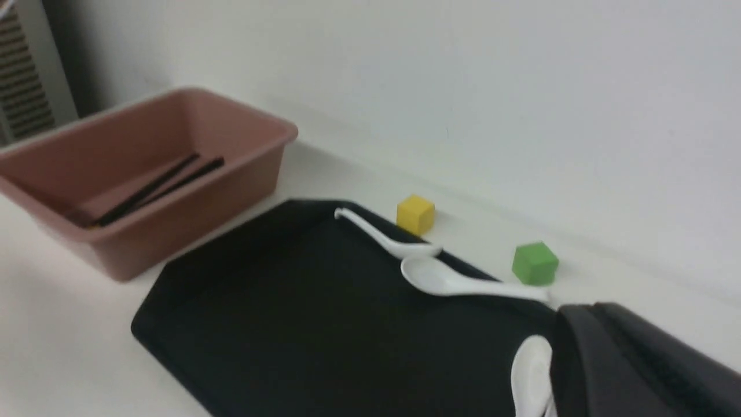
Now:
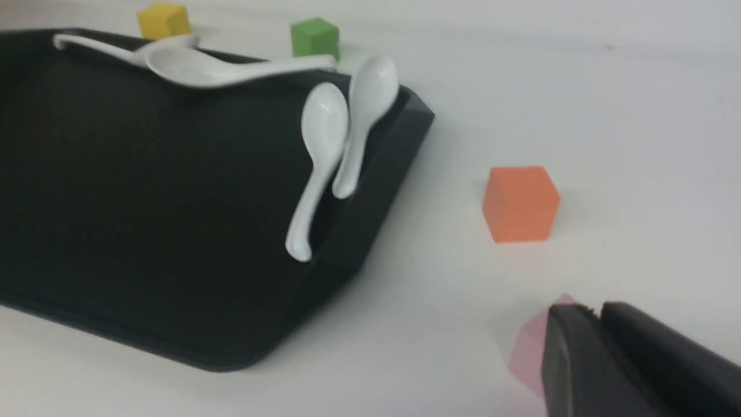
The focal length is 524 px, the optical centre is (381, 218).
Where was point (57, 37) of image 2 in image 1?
[337, 210]
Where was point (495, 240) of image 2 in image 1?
out of view
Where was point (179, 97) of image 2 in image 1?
[416, 295]
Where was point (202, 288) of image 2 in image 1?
out of view
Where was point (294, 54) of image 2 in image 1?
[514, 268]
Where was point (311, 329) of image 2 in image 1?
out of view
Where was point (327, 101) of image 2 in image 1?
[536, 351]
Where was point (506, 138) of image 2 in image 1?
out of view
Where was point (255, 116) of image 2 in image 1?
[473, 334]
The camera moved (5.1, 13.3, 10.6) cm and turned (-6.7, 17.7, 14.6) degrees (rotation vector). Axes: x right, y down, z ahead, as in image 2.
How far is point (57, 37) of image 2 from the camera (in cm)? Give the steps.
In image 1: (337, 210)
Lens distortion: small
With the camera's turn undone = (337, 210) rotated by (6.7, -17.7, -14.6) degrees = (156, 180)
Shift in y = 180 - 37 = 143 px
Pixels from centre = 180 - 218 = -38 px
Depth = (focal length * move down - pixels from centre * move ahead) / shift = (524 * 13.3 - (-38) * 10.6) / 143 = (6969.2 - (-402.8)) / 143 = 7372 / 143 = 51.6 cm
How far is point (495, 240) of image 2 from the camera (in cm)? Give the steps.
In image 1: out of view, so can't triangulate
Depth: about 33.7 cm
